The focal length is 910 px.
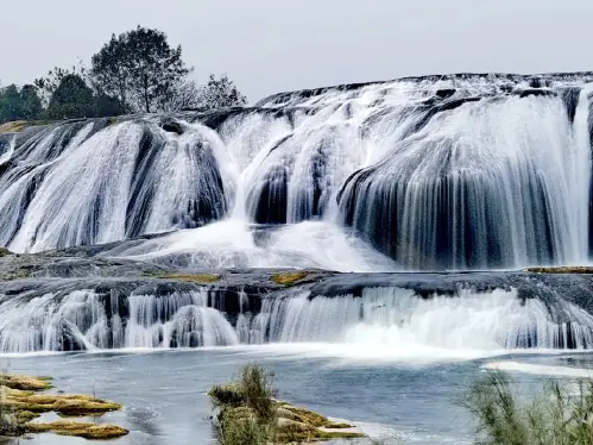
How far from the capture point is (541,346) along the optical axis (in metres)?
20.1

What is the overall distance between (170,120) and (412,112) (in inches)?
486

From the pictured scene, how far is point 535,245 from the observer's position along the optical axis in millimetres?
32993

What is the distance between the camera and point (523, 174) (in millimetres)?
34357

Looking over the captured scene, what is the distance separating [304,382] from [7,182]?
31173 mm

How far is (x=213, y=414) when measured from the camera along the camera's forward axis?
38.7 feet

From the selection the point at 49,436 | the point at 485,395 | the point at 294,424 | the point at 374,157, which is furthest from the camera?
the point at 374,157

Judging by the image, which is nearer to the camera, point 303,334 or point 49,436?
point 49,436

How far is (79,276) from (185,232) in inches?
411

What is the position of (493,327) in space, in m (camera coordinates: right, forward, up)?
(4.39, 20.57, -2.35)

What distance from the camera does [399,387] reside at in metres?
15.3

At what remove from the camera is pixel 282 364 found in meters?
18.5

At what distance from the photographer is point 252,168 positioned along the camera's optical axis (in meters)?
41.9

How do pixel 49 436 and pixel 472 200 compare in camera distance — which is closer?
pixel 49 436

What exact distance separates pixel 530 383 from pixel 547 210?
2022 cm

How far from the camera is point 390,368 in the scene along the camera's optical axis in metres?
17.8

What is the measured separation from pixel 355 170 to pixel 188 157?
836 centimetres

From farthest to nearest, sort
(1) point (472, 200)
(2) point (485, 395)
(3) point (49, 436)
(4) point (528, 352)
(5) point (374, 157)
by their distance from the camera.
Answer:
(5) point (374, 157), (1) point (472, 200), (4) point (528, 352), (3) point (49, 436), (2) point (485, 395)

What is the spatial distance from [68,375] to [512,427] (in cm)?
1276

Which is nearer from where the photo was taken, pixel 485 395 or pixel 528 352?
pixel 485 395

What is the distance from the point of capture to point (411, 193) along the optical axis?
3452cm

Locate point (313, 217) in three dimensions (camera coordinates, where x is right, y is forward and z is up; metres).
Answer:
(0.68, 38.00, 0.22)

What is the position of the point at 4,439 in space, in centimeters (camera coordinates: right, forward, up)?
(-360, 1091, -267)
